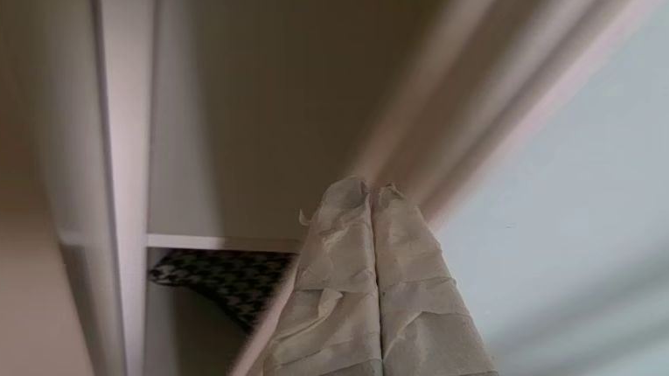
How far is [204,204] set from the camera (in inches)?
15.51

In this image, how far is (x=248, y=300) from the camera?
83.6cm

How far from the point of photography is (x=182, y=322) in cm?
83.9

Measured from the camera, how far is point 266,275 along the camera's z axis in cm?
81.8

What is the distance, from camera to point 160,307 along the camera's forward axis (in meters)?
0.822

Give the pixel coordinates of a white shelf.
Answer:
[220, 241]

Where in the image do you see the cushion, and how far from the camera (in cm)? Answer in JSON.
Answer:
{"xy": [225, 280], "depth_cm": 83.7}
